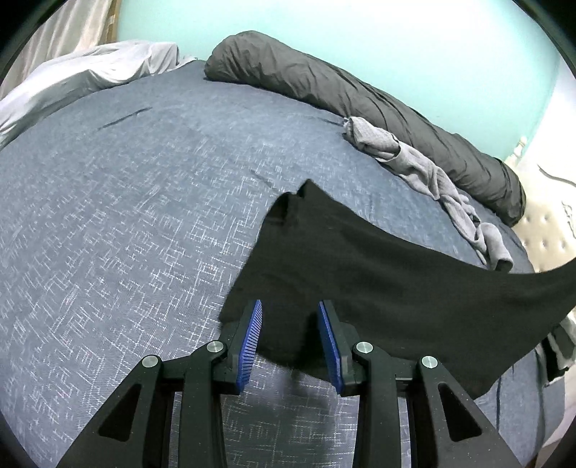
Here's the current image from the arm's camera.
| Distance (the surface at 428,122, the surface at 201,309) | 1.148 meters |
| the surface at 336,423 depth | 0.136 meters |
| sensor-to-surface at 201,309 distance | 0.162 meters |
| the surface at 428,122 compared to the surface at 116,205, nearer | the surface at 116,205 |
